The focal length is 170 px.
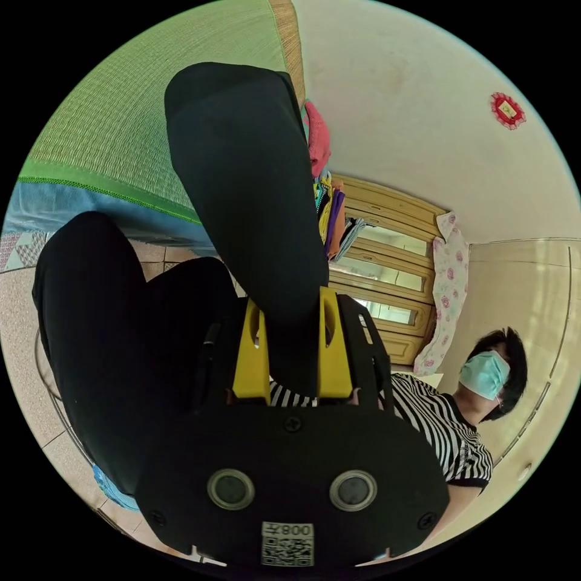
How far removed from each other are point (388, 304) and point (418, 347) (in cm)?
71.9

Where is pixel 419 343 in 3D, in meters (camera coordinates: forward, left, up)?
(1.681, -1.532, -0.572)

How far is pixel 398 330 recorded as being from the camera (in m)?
1.70

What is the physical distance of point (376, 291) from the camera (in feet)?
5.49

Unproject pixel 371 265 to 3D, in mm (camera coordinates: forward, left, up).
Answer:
(1638, -814, 310)

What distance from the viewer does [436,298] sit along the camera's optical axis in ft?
4.92

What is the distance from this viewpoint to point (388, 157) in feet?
3.39

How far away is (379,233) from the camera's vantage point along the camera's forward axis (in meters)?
1.56

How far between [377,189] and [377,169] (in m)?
0.23

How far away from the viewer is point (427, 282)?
5.224 ft

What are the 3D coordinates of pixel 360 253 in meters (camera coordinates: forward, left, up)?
(1.619, -0.689, 0.427)

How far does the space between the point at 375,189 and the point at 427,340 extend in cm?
180.6

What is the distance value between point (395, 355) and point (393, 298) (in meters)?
0.70

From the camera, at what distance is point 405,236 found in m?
1.54

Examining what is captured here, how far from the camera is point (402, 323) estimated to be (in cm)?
169.8

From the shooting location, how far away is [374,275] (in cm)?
165.1

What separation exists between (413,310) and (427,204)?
1253mm

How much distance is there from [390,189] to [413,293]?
117.0 cm
